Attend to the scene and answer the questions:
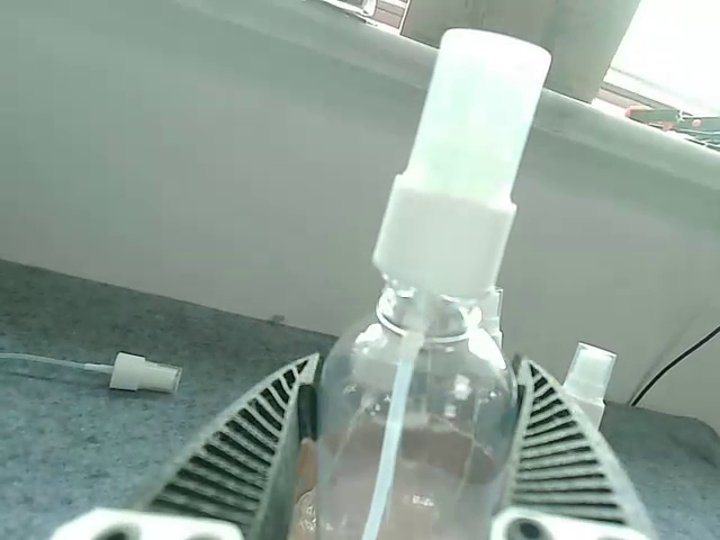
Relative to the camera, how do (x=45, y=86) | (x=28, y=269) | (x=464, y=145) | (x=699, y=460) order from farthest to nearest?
(x=699, y=460)
(x=28, y=269)
(x=45, y=86)
(x=464, y=145)

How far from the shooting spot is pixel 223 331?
17.23 inches

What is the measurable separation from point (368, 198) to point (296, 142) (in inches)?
3.04

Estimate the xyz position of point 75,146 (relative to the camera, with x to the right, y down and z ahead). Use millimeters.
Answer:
(-239, -100, 411)

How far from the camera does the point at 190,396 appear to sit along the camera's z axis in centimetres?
34.8

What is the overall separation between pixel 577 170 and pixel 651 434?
0.272m

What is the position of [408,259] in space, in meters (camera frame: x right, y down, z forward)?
(0.006, -0.002, 0.088)

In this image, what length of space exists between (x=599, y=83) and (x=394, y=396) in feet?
1.448

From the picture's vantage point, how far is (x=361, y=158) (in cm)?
43.2

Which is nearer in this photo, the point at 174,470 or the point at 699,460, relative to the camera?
the point at 174,470

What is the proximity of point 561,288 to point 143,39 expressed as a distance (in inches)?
16.54

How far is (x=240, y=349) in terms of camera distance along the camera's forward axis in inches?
16.51

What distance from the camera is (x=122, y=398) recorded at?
326mm

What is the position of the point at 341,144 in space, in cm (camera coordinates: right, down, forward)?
(-2.6, -10.6, 42.6)

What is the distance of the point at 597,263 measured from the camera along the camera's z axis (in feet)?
1.597

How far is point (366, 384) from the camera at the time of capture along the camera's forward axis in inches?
3.83

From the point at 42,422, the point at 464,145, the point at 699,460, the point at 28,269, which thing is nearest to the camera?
the point at 464,145

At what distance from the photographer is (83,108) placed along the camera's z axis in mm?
401

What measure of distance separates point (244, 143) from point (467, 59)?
370 mm

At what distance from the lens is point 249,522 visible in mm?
76

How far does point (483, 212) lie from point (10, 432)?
0.305m

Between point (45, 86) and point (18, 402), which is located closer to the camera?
point (18, 402)

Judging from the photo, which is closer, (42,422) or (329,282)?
(42,422)
